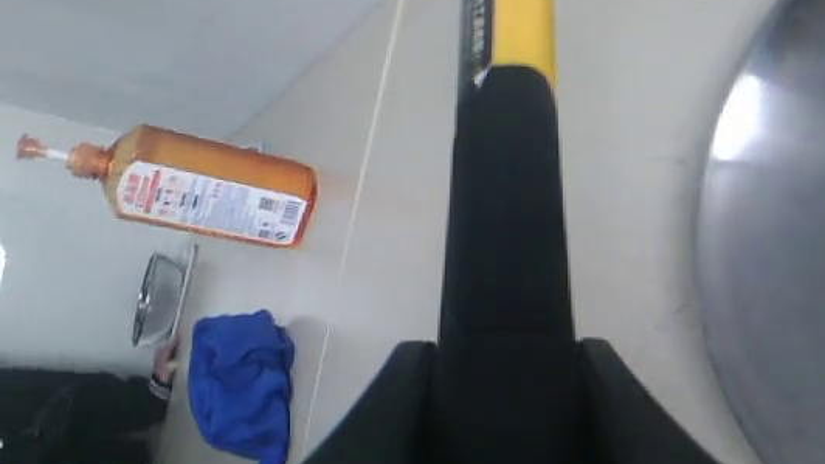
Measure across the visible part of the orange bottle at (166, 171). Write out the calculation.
Actual span ≈ 9.9 cm
Edge pixels: (157, 223), (174, 132)
Span in pixels = √((174 - 157)² + (223 - 132)²) = 93 px
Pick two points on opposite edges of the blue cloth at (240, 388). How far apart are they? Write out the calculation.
Actual span ≈ 14.3 cm
Edge pixels: (237, 453), (244, 315)
Span in pixels = √((244 - 237)² + (453 - 315)²) = 138 px
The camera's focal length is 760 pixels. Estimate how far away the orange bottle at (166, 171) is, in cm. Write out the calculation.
Depth = focal length · actual span / span in pixels = 760 · 9.9 / 93 = 80.9 cm
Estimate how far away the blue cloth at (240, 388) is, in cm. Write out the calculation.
Depth = focal length · actual span / span in pixels = 760 · 14.3 / 138 = 78.8 cm
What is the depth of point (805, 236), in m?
0.24
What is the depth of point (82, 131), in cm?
179.5
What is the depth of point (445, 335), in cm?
9.6
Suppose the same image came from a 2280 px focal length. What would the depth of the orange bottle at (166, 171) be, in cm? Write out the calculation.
Depth = focal length · actual span / span in pixels = 2280 · 9.9 / 93 = 242.7 cm
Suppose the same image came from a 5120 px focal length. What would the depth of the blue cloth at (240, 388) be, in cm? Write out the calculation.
Depth = focal length · actual span / span in pixels = 5120 · 14.3 / 138 = 530.6 cm
